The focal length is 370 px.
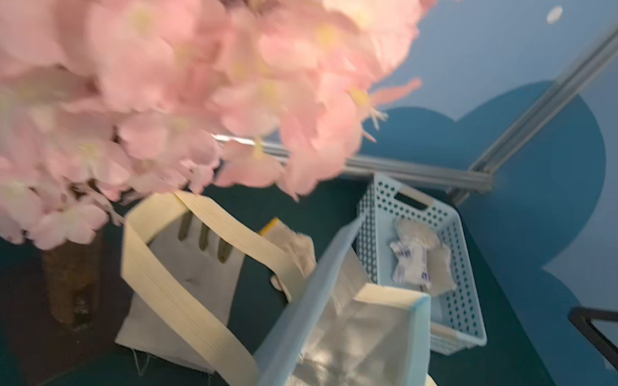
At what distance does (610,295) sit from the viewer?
2.313 ft

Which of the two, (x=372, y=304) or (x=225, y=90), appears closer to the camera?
(x=225, y=90)

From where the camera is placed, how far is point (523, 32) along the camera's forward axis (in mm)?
686

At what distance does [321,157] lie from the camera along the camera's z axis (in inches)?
5.08

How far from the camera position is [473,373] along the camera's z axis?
0.633 metres

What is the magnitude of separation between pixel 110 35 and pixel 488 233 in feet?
3.164

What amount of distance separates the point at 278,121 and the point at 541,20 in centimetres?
72.6

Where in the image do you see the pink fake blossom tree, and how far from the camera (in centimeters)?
(149,39), 11.3 centimeters

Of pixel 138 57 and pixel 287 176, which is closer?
pixel 138 57

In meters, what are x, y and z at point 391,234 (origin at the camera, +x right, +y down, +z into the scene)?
(0.166, 0.084, 0.744)

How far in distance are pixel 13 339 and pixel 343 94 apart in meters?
0.450

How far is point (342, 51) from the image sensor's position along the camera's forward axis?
0.415 feet

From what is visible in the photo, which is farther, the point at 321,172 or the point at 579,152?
the point at 579,152

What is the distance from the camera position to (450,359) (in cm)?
62.8

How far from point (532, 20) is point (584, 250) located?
425 mm

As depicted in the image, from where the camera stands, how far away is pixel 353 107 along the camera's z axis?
138 mm

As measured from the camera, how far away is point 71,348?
39.5 cm

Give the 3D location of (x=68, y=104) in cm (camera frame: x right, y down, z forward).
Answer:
(-8.5, -2.8, 13.3)
